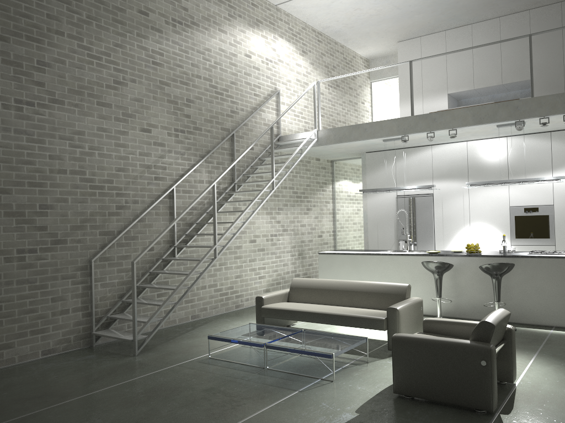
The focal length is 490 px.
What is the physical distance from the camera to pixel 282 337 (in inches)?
216

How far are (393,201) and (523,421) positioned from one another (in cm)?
668

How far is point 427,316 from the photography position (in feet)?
25.2

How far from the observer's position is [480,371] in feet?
12.5

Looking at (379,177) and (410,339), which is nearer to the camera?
(410,339)

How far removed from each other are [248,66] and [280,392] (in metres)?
6.51

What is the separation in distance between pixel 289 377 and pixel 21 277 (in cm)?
331

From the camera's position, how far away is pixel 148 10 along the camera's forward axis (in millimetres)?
7316

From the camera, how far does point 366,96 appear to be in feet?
43.8

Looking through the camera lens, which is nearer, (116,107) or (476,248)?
(116,107)

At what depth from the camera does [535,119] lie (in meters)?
7.42

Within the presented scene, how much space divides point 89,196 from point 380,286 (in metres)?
4.00

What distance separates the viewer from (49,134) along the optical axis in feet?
19.7

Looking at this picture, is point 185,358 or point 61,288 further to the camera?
point 61,288

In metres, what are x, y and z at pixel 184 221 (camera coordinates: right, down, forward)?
(-1.56, 0.15, 7.75)

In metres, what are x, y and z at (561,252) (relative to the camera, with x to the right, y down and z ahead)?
(3.95, 0.58, 6.93)

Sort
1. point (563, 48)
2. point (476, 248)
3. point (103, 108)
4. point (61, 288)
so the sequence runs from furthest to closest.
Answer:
1. point (563, 48)
2. point (476, 248)
3. point (103, 108)
4. point (61, 288)

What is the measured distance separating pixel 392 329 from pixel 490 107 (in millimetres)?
4076

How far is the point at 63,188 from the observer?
6.12 m

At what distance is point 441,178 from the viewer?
9519 mm

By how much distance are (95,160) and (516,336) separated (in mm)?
5941

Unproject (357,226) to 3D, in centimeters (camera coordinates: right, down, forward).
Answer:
(172, 34, 1129)

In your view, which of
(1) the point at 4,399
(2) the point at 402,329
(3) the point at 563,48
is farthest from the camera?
(3) the point at 563,48
